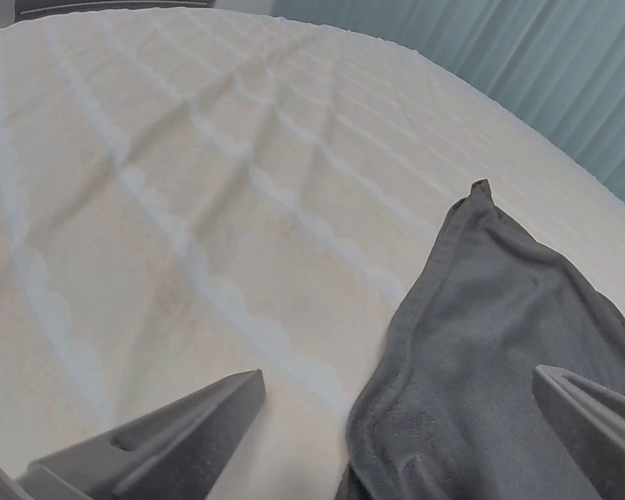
**Question:** So which is further, point (x=210, y=217) or point (x=593, y=77)?
**Answer:** point (x=593, y=77)

**Question:** Which is nearer to us in this shot, point (x=250, y=471) or point (x=422, y=143)?
**Answer:** point (x=250, y=471)

**Question:** ok so point (x=432, y=284) and point (x=169, y=295), which one is further away from the camera in this shot
**Answer:** point (x=432, y=284)

**Question:** How far apart, point to point, are point (x=432, y=284) and point (x=491, y=473) (cm)?
**Answer:** 11.3 cm

**Question:** Under 22 cm from the camera, point (x=491, y=473)? Return a boolean.
**Answer:** true

**Question:** Estimate how far point (x=422, y=143) lies from point (x=169, y=295) in the physical scene. Give it in cm.
**Answer:** 32.0 cm

